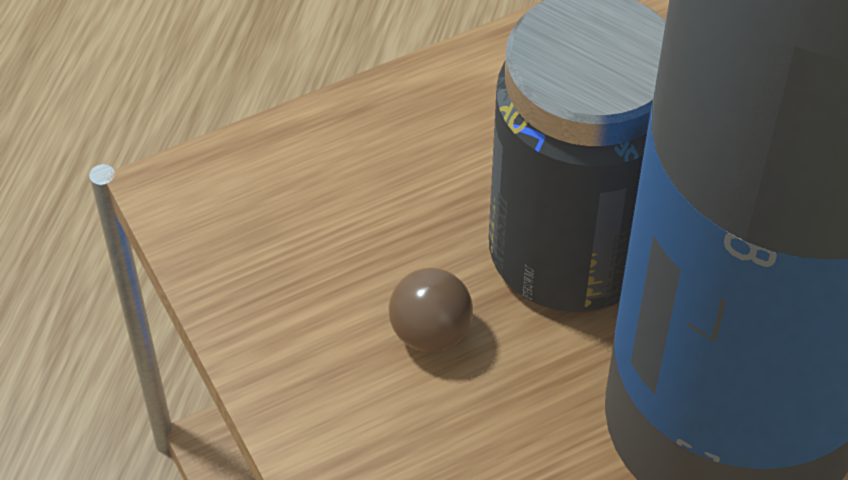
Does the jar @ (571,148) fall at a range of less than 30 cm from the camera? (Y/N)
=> N
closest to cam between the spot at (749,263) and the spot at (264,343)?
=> Pretty sure it's the spot at (749,263).
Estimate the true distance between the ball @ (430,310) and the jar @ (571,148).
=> roughly 8.2 cm
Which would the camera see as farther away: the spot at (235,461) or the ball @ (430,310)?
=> That would be the spot at (235,461).
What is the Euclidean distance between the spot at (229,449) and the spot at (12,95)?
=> About 26.4 cm apart.
